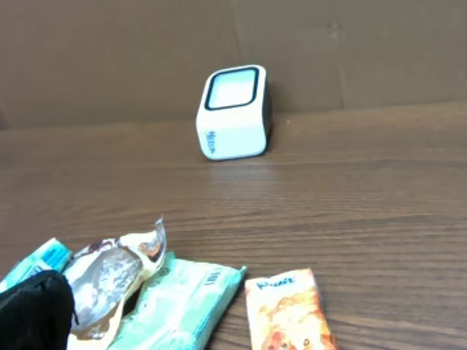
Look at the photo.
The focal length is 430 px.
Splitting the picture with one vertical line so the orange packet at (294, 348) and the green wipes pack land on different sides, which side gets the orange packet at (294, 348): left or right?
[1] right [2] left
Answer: [1] right
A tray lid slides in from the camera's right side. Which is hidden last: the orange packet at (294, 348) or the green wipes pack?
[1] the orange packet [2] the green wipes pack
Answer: [2] the green wipes pack
